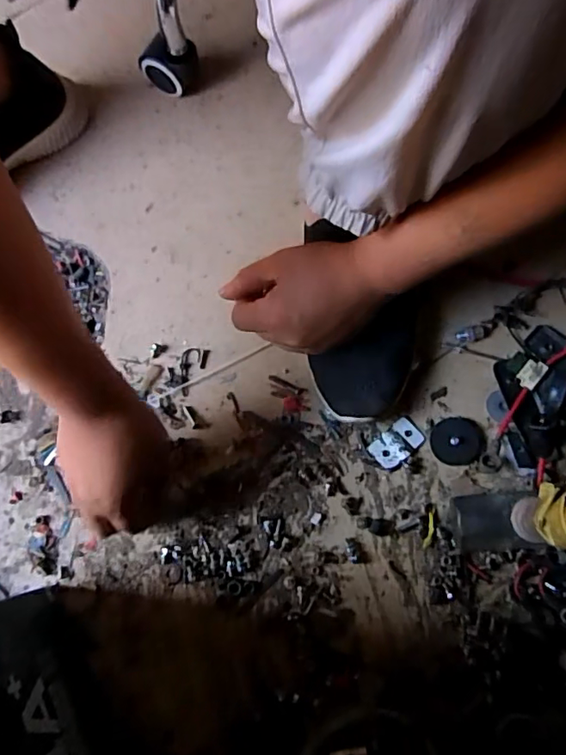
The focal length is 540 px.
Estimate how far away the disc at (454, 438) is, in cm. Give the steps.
Edges: (429, 441), (486, 441)
True span ≈ 4.8 cm
Span in the image = 486 - 429 = 57 px
Depth = focal length · true span / span in the image = 540 · 4.8 / 57 = 45.5 cm
